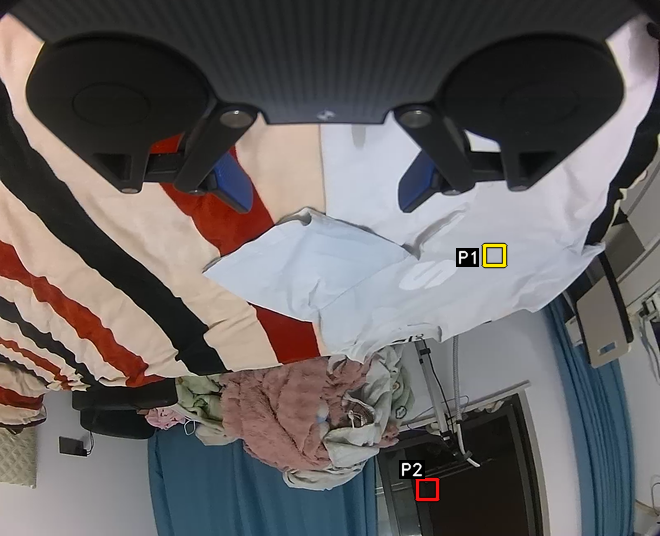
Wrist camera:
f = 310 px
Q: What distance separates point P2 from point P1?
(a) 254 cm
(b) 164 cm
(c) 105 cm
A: (b) 164 cm
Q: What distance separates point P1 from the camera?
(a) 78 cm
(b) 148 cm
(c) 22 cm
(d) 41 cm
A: (d) 41 cm
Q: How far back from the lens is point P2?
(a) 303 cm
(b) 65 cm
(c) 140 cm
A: (c) 140 cm
